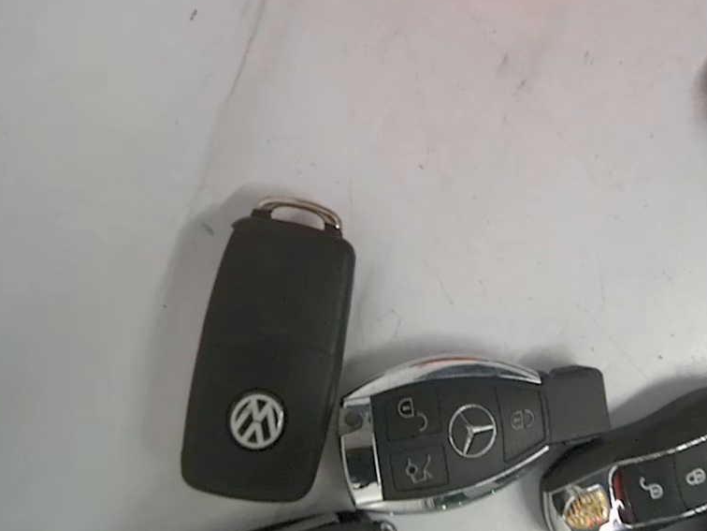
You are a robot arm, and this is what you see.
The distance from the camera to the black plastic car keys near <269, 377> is 6.0 inches.
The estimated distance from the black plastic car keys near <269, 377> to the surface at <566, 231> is 3.7 inches.
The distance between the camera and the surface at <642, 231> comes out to 7.2 inches.
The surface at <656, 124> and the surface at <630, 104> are 0.4 inches apart.
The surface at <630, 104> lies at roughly 7.2 inches from the camera.
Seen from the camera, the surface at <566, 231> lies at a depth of 7.1 inches.
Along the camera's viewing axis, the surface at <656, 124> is 7.3 inches out.
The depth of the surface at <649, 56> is 7.3 inches.
